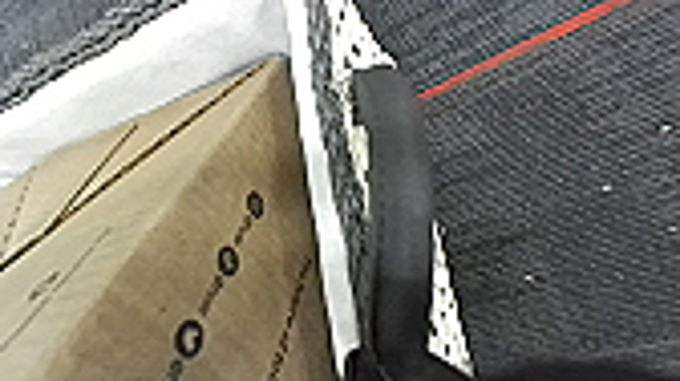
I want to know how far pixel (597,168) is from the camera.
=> It's about 23.8 cm away.
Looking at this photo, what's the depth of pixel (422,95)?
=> Estimated at 27.7 cm.
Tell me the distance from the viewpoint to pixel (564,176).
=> The camera is 24.7 cm from pixel (564,176).
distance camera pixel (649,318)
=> Pixel (649,318) sits about 22.5 cm away.
